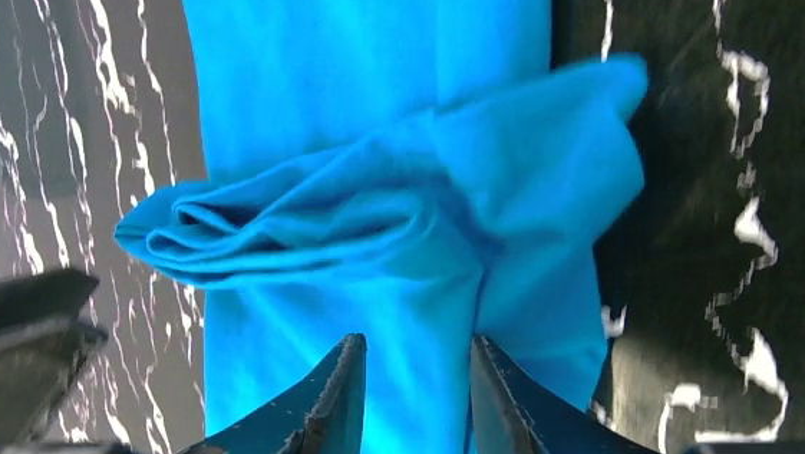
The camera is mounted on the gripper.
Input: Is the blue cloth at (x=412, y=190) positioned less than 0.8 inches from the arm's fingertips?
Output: No.
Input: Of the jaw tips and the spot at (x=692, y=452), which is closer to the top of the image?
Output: The jaw tips.
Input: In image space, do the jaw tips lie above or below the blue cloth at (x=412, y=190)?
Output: Below.
